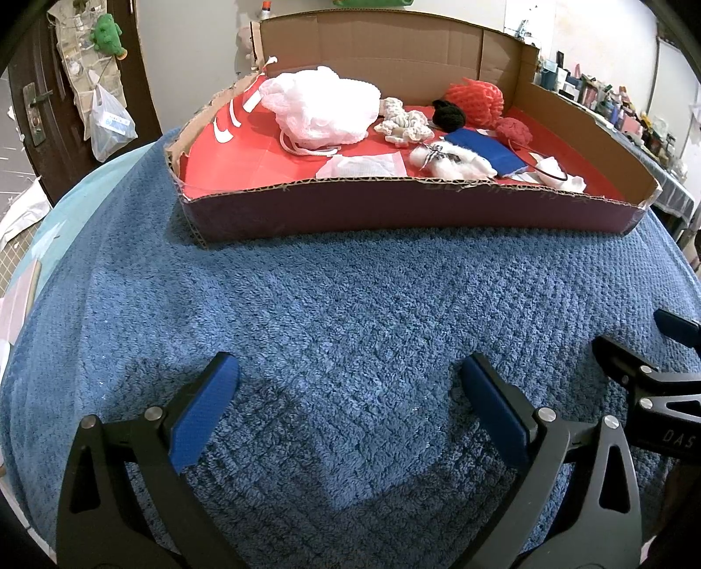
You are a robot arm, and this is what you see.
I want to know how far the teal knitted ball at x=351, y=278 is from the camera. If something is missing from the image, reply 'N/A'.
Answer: N/A
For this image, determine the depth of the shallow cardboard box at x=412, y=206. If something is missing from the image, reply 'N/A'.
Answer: Maybe 0.123 metres.
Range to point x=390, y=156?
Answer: Its depth is about 0.179 metres.
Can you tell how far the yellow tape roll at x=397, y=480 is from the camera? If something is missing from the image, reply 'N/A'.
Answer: N/A
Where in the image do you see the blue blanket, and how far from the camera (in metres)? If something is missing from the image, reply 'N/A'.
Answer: x=351, y=298, 0.121 metres
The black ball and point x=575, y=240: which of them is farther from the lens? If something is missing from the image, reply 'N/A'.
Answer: That's the black ball.
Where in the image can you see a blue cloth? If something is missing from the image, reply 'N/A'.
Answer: x=486, y=149
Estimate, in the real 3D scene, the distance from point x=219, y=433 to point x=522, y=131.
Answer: 0.347 metres
